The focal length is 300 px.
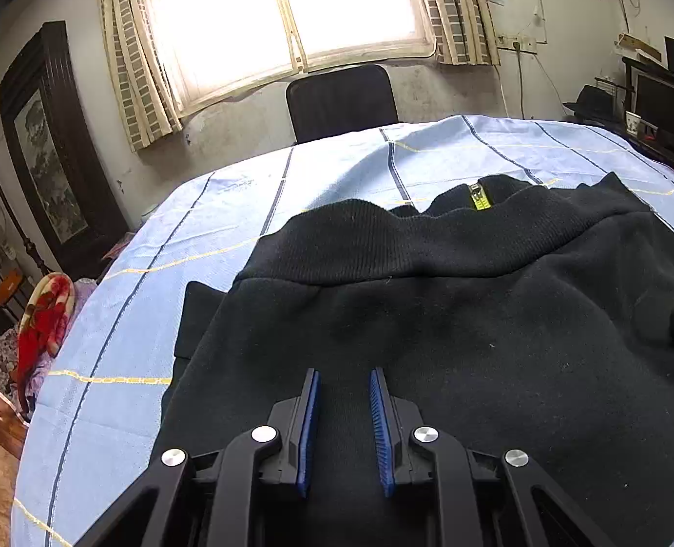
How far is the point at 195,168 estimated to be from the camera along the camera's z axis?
122.1 centimetres

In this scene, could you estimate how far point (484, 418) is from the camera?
0.292ft

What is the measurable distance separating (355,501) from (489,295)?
4.07 inches

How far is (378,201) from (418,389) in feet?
0.733

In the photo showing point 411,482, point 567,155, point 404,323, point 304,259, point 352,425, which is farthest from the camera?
point 567,155

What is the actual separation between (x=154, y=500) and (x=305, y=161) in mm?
459

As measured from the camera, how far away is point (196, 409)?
11.0 centimetres

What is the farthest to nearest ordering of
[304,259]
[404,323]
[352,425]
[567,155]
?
[567,155] > [304,259] > [404,323] > [352,425]

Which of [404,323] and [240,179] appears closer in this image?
[404,323]

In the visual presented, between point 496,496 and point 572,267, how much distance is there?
0.113 m

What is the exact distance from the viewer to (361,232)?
152mm

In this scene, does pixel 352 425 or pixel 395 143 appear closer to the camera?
pixel 352 425

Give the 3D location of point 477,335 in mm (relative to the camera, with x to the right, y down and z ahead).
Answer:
(59, 25, 115)

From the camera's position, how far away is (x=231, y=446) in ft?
0.226

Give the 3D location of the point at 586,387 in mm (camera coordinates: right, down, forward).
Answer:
(95, 41, 78)

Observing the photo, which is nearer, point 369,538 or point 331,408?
point 369,538

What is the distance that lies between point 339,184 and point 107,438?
1.075 feet

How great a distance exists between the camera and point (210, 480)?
5.8cm

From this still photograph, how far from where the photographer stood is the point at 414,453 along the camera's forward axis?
69mm

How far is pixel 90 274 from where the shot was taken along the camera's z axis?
3.905ft

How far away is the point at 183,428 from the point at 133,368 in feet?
0.440

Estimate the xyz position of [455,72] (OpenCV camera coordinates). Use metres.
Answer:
(0.483, -0.862, 0.988)

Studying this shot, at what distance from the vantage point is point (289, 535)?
0.069 meters
